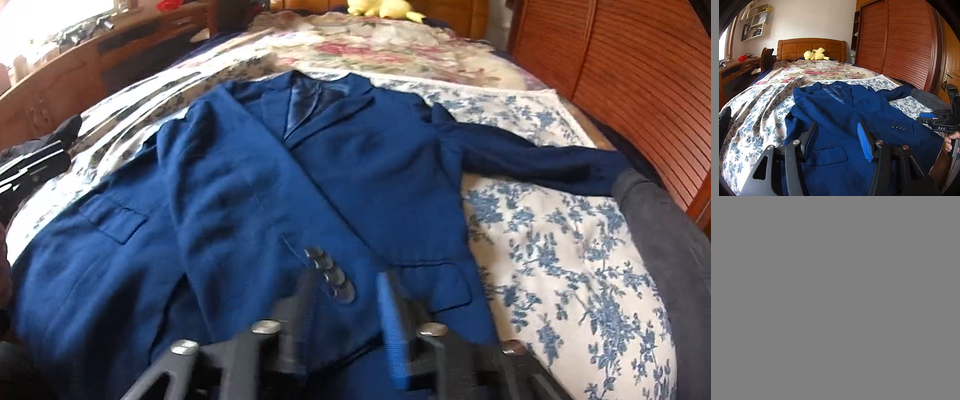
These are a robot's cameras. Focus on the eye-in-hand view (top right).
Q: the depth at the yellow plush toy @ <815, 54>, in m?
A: Maybe 1.511 m.
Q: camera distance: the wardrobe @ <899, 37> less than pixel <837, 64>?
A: Yes
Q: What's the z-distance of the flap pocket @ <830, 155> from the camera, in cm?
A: Somewhere near 18.0 cm.
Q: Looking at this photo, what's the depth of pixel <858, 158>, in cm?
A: Around 17.2 cm.
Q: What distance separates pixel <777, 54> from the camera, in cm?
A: I'd estimate 134.1 cm.
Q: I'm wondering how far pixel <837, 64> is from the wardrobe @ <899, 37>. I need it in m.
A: I'd say 1.099 m.
